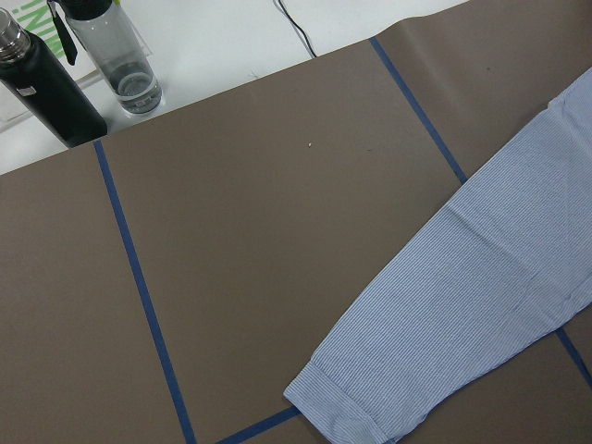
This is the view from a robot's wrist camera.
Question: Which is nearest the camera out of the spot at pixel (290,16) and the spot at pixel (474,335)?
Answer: the spot at pixel (474,335)

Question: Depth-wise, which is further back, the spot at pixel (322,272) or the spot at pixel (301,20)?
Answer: the spot at pixel (301,20)

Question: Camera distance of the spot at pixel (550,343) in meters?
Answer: 0.460 meters

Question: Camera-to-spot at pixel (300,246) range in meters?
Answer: 0.504 meters

